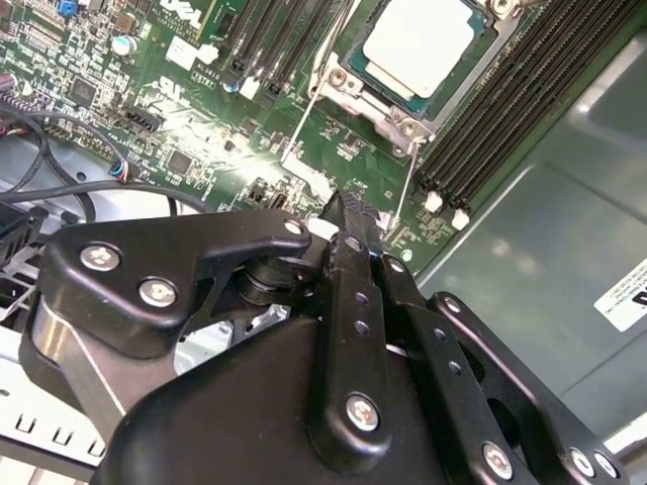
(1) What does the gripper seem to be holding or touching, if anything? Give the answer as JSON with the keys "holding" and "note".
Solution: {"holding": null, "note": "No object is clearly held; the closed fingertips are over the green circuit board, and contact can't be confirmed."}
(2) Is distance camera to the point at (x=68, y=102) smaller than 50 centimetres? (Y/N)
Solution: Y.
(3) Could you estimate how far the spot located at (x=396, y=113) is from the camera?
Solution: 21.1 centimetres.
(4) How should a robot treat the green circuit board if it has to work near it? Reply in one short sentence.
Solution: Move gently and avoid pressing or scraping the small components on its surface.
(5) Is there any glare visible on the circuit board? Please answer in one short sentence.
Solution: Yes, a bright patch of glare washes out part of the green board.
